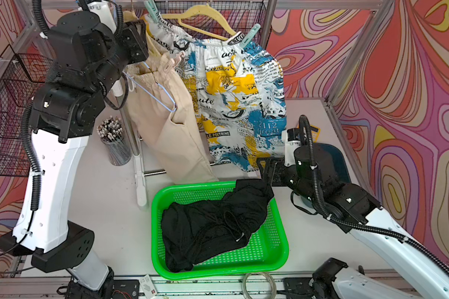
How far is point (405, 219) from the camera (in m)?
0.843
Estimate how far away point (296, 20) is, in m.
0.987
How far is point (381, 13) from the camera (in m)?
0.917
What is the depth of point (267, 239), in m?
0.833
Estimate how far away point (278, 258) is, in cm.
73.6
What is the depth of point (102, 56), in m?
0.397
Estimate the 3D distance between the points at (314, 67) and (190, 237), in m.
0.847
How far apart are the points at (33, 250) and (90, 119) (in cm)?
20.8
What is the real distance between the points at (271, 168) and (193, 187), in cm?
27.9
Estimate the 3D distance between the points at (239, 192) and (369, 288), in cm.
37.1
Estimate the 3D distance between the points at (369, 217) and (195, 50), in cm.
51.4
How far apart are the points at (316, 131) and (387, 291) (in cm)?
64.3
